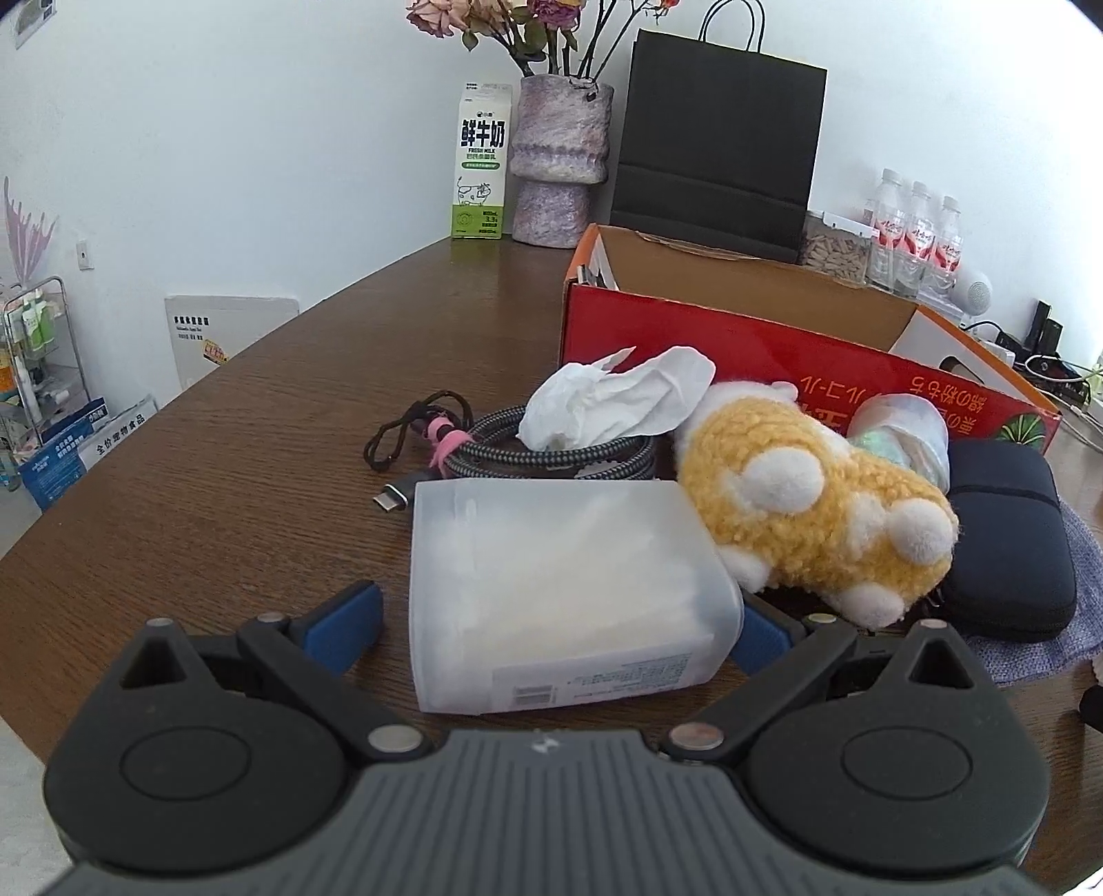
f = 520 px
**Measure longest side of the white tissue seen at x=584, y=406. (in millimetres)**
70

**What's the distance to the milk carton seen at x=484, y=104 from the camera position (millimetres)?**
568

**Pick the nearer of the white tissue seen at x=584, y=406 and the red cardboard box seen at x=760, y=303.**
white tissue

